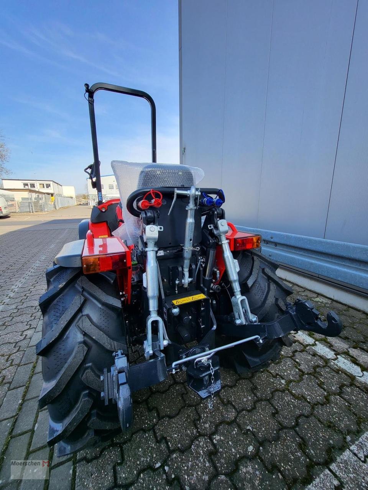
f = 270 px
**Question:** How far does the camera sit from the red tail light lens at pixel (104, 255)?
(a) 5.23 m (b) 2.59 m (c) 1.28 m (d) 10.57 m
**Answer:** (c) 1.28 m

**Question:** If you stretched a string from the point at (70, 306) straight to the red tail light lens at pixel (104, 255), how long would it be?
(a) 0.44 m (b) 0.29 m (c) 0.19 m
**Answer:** (b) 0.29 m

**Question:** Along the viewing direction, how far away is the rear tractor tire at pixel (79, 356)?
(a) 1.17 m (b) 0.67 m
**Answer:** (a) 1.17 m

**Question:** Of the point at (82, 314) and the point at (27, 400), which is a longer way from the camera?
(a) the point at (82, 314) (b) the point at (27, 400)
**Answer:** (b) the point at (27, 400)

